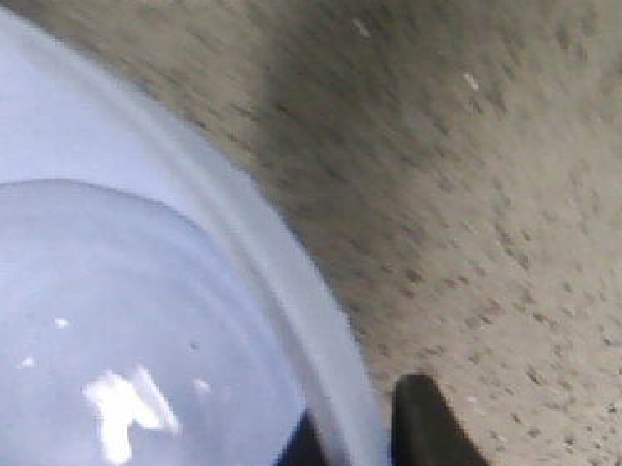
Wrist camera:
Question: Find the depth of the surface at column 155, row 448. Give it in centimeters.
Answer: 15.8 centimeters

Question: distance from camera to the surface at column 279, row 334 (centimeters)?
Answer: 11.7 centimeters

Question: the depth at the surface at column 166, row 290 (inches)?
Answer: 6.1 inches

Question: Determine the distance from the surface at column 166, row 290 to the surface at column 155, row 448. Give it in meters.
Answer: 0.030 meters

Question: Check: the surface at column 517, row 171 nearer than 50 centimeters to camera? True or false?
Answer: true

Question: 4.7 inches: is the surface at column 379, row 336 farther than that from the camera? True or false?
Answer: true

